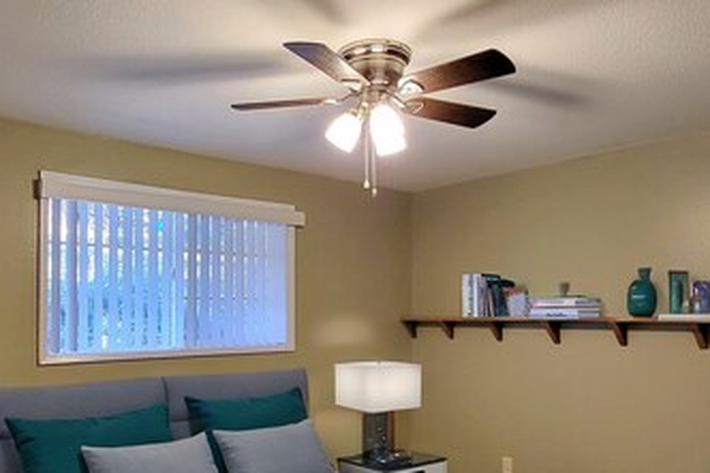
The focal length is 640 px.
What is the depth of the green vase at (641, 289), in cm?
372.3
